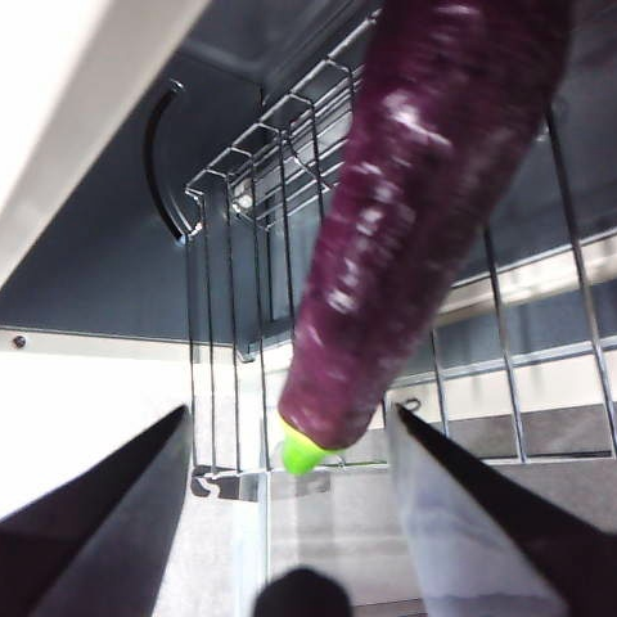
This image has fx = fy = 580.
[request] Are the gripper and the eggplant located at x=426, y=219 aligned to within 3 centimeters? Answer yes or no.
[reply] No
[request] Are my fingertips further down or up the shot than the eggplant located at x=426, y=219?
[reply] Down
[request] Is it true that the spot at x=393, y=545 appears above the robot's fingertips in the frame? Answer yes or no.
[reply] No
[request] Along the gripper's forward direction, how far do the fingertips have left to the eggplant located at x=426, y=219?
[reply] Approximately 19 millimeters
